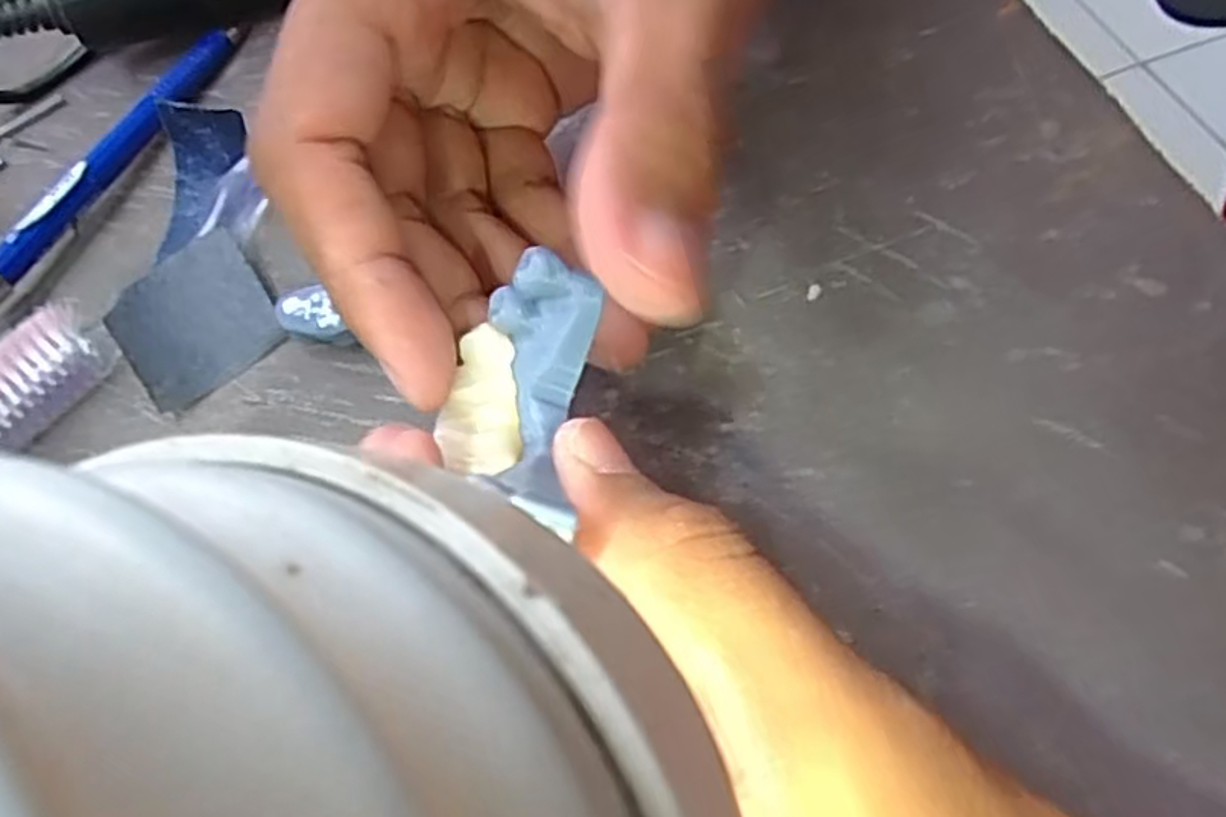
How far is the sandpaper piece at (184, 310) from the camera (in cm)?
20.9
